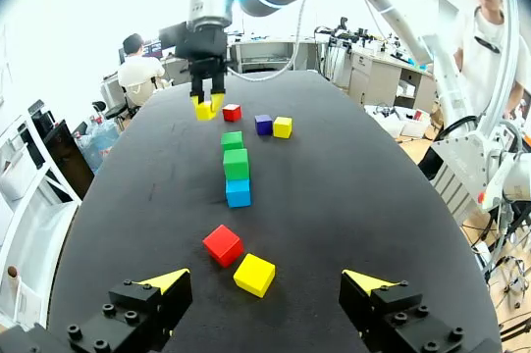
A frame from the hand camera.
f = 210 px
For the red cube @ column 223, row 244, the width is 4.1 centimetres.
The width of the green cube @ column 237, row 158 is 3.0 centimetres.
The breadth of the blue cube @ column 237, row 188 is about 3.0 centimetres.
Ranking the green cube @ column 237, row 158 and the red cube @ column 223, row 244 by depth, the farther comes out as the green cube.
